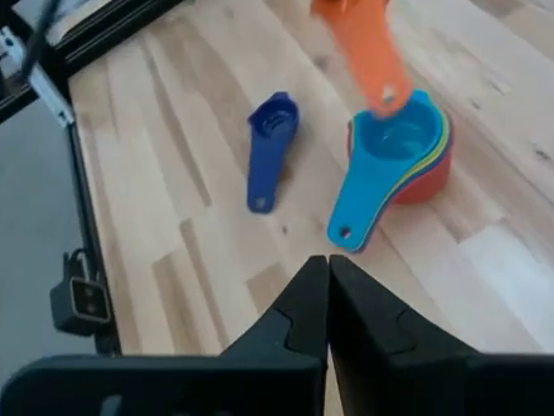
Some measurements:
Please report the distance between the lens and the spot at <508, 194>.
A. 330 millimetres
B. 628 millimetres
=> A.
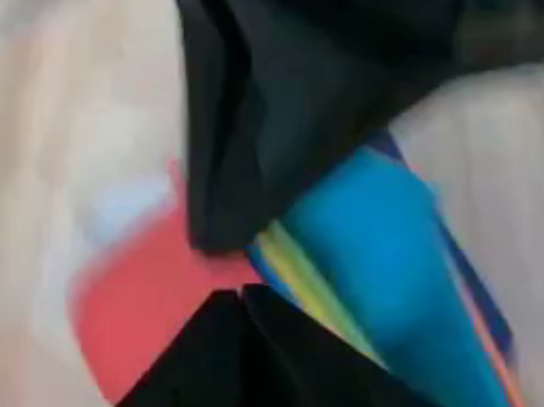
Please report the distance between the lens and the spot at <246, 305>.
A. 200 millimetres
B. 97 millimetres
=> B.
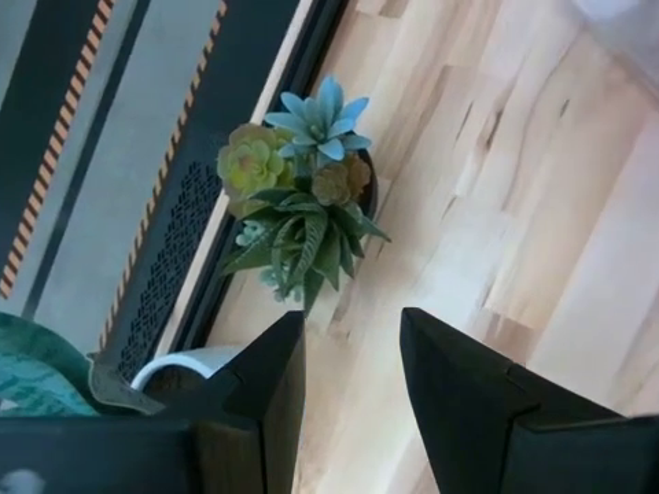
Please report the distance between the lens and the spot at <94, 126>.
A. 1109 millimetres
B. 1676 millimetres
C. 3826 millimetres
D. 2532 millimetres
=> B.
